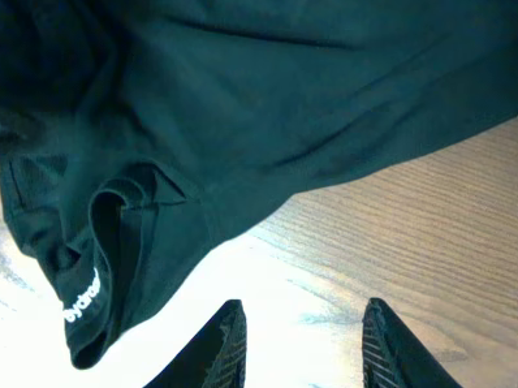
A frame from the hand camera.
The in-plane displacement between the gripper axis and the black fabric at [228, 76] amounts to 5.8cm left and 1.0cm up.
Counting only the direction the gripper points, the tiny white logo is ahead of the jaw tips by 15.8cm.
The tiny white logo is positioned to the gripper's left.
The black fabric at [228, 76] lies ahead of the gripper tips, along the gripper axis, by 24.2cm.
